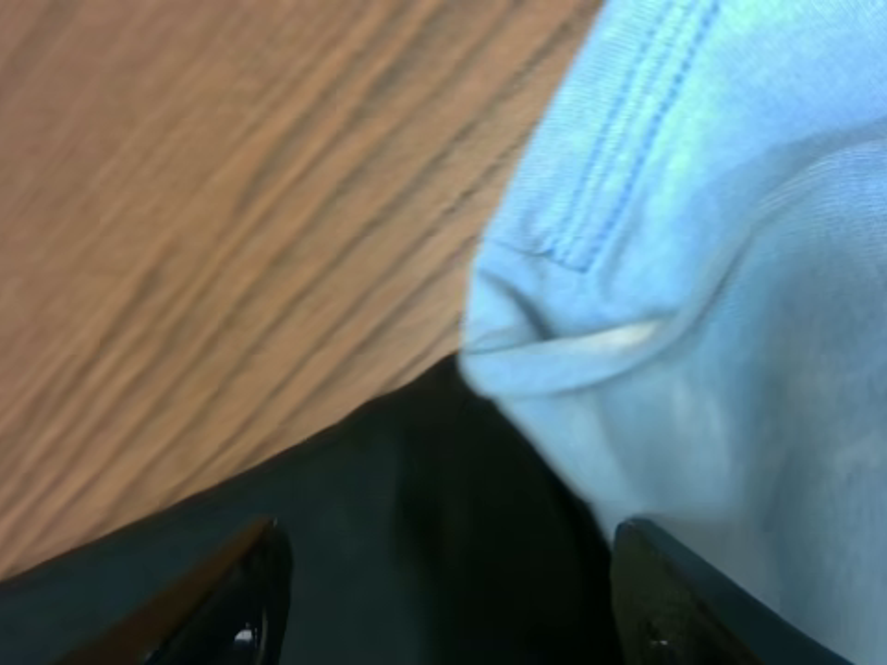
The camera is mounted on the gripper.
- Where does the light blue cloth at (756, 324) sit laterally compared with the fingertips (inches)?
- right: 2.0 inches
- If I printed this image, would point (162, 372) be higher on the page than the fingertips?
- yes
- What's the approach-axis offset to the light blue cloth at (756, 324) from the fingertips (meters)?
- ~0.017 meters
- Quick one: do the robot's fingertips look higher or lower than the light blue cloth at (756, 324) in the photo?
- lower
